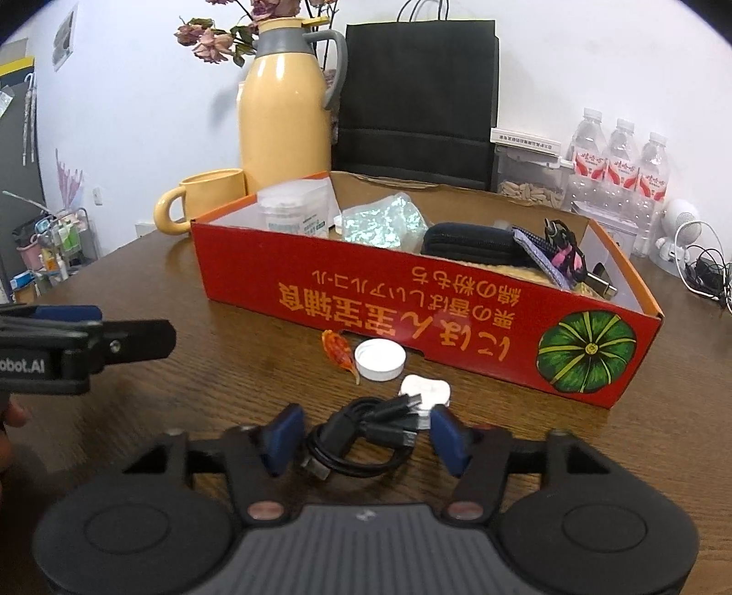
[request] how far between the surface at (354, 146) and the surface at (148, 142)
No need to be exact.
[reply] 82 centimetres.
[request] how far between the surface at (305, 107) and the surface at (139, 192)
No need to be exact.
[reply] 96 centimetres.
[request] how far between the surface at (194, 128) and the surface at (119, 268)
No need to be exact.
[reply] 64 centimetres.
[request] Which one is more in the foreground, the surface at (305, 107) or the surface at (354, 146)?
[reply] The surface at (305, 107).
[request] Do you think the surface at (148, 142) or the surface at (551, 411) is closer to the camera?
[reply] The surface at (551, 411).
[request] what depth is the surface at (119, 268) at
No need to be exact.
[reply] 34 centimetres.
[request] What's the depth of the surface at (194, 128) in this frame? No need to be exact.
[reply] 73 centimetres.
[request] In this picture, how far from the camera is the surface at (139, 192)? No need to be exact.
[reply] 95 centimetres.
